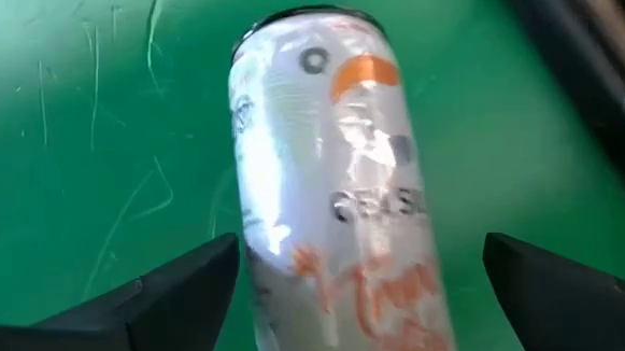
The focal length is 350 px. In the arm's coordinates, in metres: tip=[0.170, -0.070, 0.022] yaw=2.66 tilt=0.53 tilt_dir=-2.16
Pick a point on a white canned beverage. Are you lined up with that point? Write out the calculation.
White canned beverage: at (354, 332)
Where the gripper would land: (372, 252)
Offset right in the image ≈ -0.009 m
Offset up in the image ≈ -0.018 m
Image right, in the arm's axes = (cos(yaw), sin(yaw)) = (cos(2.66), sin(2.66)) = (-0.886, 0.463)
Image up, in the arm's axes = (-sin(yaw), cos(yaw)) = (-0.463, -0.886)
Move = offset right · image right + offset up · image up = -0.009 · (-0.886, 0.463) + (-0.018) · (-0.463, -0.886) = (0.016, 0.012) m
Target = tip + move = (0.170, -0.070) + (0.016, 0.012) = (0.186, -0.058) m
Length of the move = √(0.016² + 0.012²) = 0.02000 m
Lined up (within 0.02 m)? 0.02000 ≥ 0.02, so no
